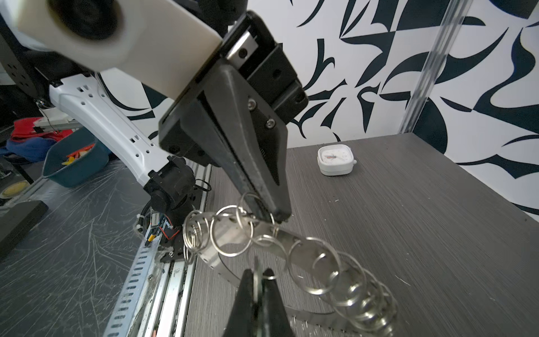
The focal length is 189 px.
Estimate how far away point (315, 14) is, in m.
0.514
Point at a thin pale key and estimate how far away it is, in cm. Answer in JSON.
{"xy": [256, 277], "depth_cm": 8.3}
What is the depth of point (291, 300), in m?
0.319
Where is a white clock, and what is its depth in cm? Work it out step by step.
Location: (335, 160)
Edges: (317, 161), (354, 158)
Apparent size = √((354 − 317)² + (161 − 158)²) = 37 px
Physical size ≈ 9.7 cm
Depth = focal length × physical size ÷ apparent size = 189 × 9.7 ÷ 37 = 49.5 cm
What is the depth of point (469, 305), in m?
0.295
